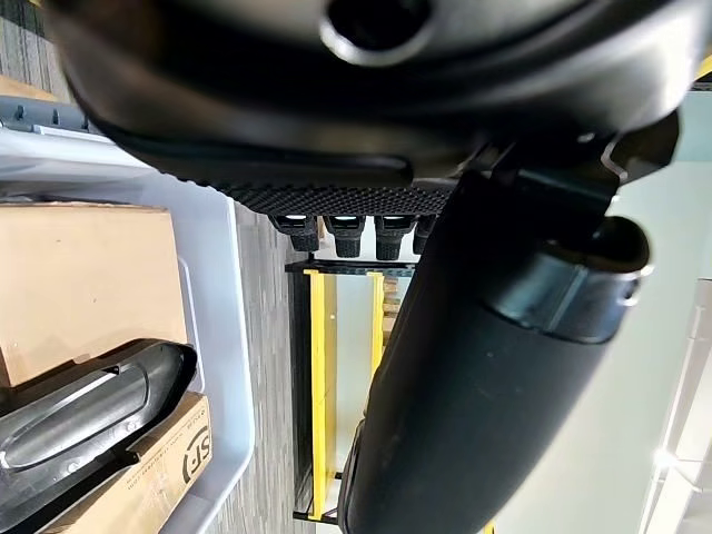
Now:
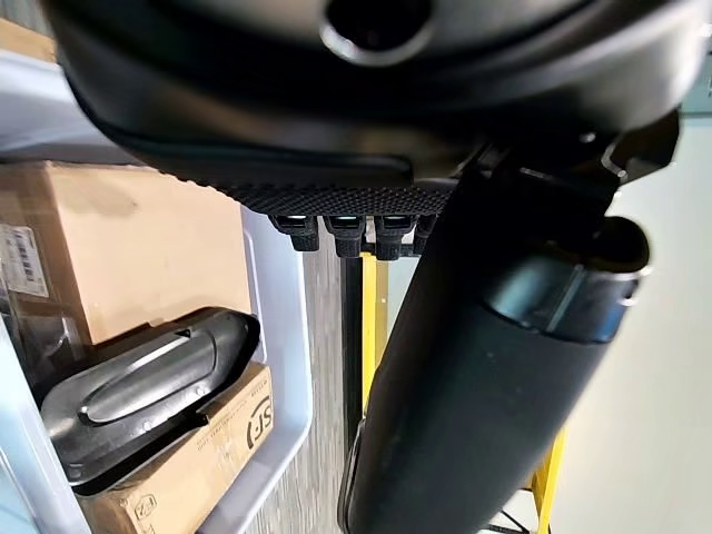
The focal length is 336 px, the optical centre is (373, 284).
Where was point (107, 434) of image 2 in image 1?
[28, 479]
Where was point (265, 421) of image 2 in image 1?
[203, 452]
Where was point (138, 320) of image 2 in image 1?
[62, 358]
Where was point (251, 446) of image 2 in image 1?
[188, 480]
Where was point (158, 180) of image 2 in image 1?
[87, 215]
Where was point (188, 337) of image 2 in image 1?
[117, 373]
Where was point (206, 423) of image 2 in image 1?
[137, 461]
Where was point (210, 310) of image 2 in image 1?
[142, 343]
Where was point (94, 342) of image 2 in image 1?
[12, 384]
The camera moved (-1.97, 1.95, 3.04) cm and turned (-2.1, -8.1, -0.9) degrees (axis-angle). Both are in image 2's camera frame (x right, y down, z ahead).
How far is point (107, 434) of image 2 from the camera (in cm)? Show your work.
In image 1: (28, 479)
Lens distortion: too large to triangulate
Depth by eye ≈ 33.7 cm
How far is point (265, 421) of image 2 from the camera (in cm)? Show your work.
In image 1: (203, 452)
Lens distortion: small
Corrected for the turn = (203, 452) rotated by (2.1, 8.1, 0.9) degrees = (259, 426)
Parallax in x = 259 - 265 = -6 px, too small to triangulate
Depth by eye ≈ 55.9 cm
